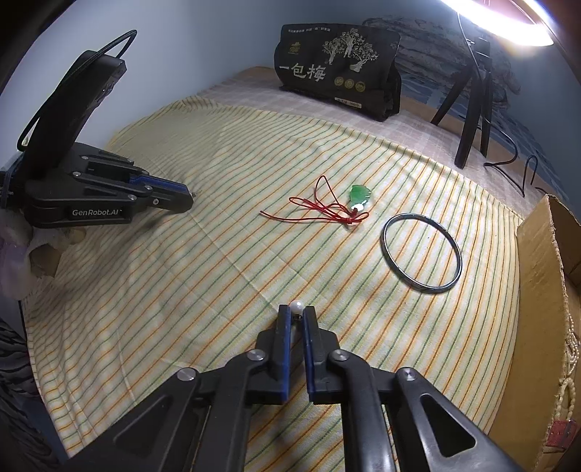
farther of point 451,230 and point 131,309:
point 451,230
point 455,351 camera range:
0.103 m
closer one (point 335,154, point 385,204):
point 385,204
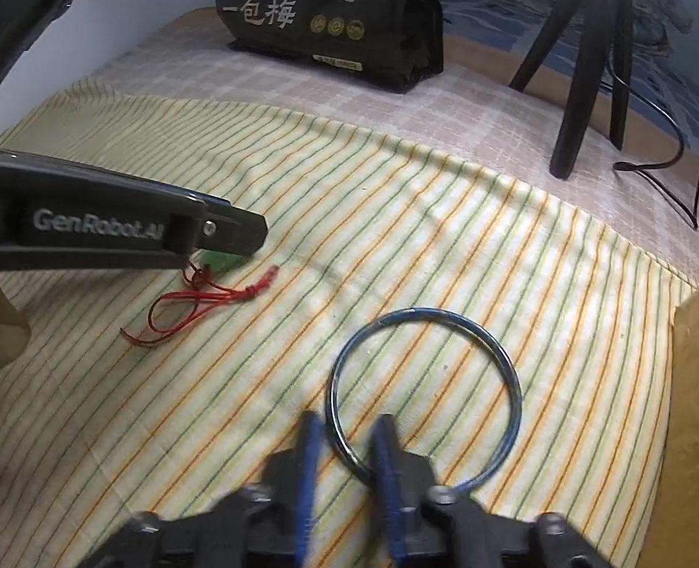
farther of point 51,523 and point 55,387:
point 55,387
point 386,81 camera range:
0.256 m
closer one (point 478,449, point 466,150):
point 478,449
